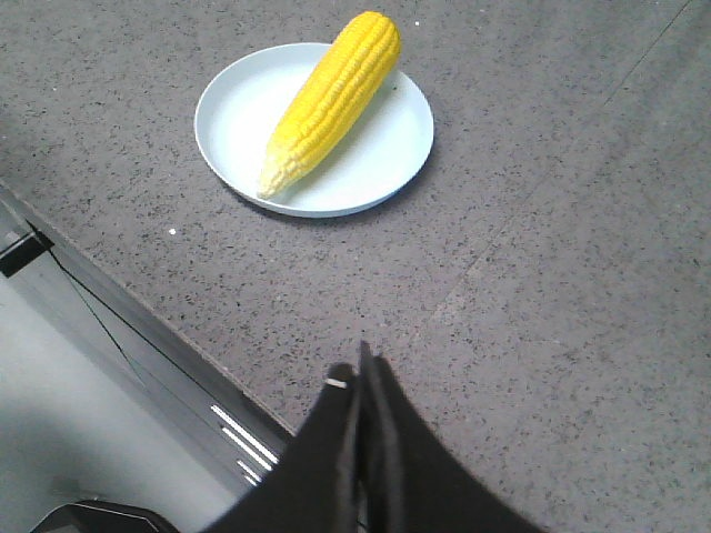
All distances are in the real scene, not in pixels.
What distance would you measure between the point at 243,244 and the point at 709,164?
1.262 ft

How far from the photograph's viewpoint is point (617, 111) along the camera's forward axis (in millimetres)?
487

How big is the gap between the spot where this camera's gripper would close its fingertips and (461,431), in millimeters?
224

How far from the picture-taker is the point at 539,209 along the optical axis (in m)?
0.417

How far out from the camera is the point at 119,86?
0.459 m

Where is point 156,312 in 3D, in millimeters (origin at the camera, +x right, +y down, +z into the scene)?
(-123, 37, 346)

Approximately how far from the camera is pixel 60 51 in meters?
0.476

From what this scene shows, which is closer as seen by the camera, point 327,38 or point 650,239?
point 650,239

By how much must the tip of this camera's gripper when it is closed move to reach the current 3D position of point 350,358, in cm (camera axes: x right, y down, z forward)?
(-0.4, 3.3, 22.3)

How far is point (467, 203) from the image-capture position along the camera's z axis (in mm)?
415

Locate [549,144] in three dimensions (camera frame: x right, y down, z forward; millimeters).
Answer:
(164, -90, 457)

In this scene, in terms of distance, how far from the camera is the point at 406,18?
21.33 inches

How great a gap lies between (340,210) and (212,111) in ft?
0.474

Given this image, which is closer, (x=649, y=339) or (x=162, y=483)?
(x=649, y=339)

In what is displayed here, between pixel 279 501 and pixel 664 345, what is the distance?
1.188 feet

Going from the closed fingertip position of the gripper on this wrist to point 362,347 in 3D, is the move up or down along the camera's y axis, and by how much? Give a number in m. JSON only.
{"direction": "down", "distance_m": 0.025}

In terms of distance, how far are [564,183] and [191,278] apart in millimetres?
292

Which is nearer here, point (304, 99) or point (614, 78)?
point (304, 99)

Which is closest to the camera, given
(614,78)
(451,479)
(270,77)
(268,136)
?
(451,479)

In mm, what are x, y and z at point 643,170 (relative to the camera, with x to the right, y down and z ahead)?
(237, -68, 448)

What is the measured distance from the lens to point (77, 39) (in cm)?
48.7

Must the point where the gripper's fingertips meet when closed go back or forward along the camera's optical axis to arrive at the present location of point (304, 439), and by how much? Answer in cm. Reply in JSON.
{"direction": "back", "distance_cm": 3.3}

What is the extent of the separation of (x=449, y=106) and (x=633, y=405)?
275mm

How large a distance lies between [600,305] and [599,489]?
12.0 centimetres

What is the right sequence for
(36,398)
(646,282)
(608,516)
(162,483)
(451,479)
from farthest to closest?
(36,398) > (162,483) > (646,282) > (608,516) > (451,479)

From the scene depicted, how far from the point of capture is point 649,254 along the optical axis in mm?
400

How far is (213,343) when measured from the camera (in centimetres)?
33.7
